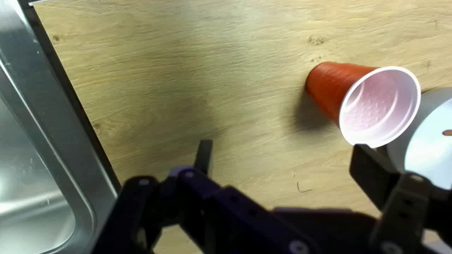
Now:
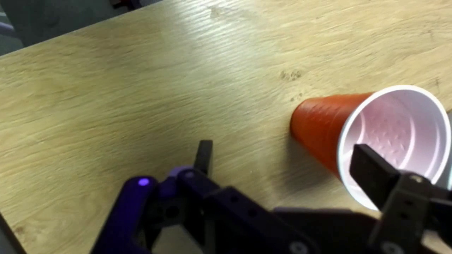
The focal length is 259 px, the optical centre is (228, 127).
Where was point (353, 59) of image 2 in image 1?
[368, 34]
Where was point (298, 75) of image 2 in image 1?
[322, 41]
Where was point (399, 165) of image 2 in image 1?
[379, 122]
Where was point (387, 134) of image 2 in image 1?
[378, 98]
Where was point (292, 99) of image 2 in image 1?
[312, 60]
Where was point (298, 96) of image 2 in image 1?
[317, 58]
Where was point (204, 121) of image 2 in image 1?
[242, 66]
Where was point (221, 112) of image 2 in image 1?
[256, 62]
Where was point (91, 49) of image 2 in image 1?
out of view
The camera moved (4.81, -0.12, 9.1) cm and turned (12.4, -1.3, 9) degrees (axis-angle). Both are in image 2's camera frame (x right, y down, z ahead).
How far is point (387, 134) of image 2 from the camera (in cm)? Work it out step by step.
Match in image 1: (378, 98)
Lens distortion: small
Corrected for the turn = (378, 98) rotated by (-12.4, 1.3, -9) degrees = (382, 130)
Shift in x = 382 − 387 = -5 px, too small to triangulate
Depth ≈ 25.1 cm
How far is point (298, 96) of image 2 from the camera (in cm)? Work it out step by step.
Match in image 1: (317, 58)
Lens distortion: small
Corrected for the turn = (317, 58) rotated by (-12.4, 1.3, -9) degrees = (313, 102)
Shift in x = 313 − 298 = 15 px
Pixels from centre = 313 − 228 = 85 px
Depth = (focal length × move right − pixels from centre × move ahead) ÷ shift = (259 × 4.81 − 85 × 9.1) ÷ 15 = (1245.79 − 773.5) ÷ 15 = 472.29 ÷ 15 = 31.5 cm
